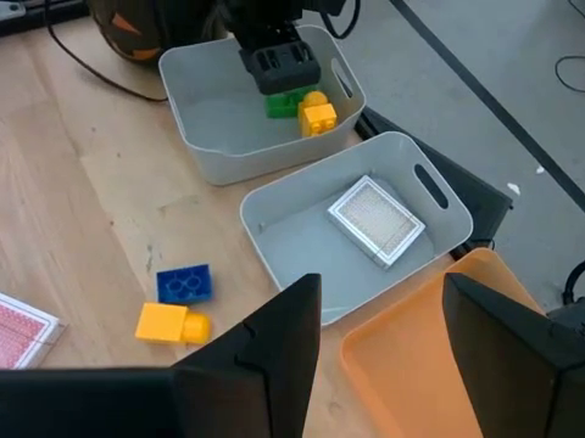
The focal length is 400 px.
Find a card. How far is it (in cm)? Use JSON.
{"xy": [374, 220], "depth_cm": 42.9}
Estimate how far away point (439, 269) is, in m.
0.44
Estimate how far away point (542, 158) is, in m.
1.67
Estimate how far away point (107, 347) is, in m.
0.36
